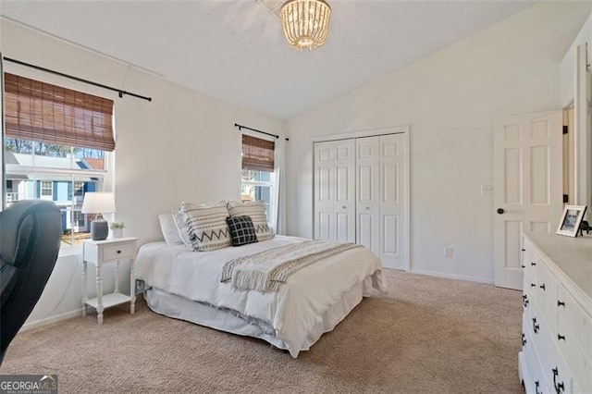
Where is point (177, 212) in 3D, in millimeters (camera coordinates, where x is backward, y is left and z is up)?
(-3088, 1218, -156)

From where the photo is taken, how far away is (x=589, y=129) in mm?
2189

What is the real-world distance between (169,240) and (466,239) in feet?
11.9

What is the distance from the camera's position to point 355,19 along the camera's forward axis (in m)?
3.16

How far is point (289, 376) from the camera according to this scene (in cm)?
184

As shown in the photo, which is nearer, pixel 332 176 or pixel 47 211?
pixel 47 211

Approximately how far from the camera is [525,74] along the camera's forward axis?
3555 millimetres

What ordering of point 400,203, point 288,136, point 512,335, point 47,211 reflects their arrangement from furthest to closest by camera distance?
point 288,136
point 400,203
point 512,335
point 47,211

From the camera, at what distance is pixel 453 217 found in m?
4.00

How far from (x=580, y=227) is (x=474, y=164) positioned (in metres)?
2.22

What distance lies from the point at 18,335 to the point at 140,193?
1.51 m

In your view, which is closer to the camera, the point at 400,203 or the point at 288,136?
the point at 400,203

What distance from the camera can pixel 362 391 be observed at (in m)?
1.70

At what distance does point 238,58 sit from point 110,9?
51.5 inches

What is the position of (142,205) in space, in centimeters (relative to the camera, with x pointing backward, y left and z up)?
(-328, 167, -10)

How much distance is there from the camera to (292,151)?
5.43 meters

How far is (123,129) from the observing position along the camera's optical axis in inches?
122

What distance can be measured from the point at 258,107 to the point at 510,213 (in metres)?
3.67

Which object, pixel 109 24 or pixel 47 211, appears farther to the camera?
pixel 109 24

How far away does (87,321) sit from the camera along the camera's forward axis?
2.62m

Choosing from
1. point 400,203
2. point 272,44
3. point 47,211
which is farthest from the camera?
point 400,203

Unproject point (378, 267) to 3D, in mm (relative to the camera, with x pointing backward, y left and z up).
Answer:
(-3197, -879, -751)

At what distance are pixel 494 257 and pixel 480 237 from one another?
0.28 meters
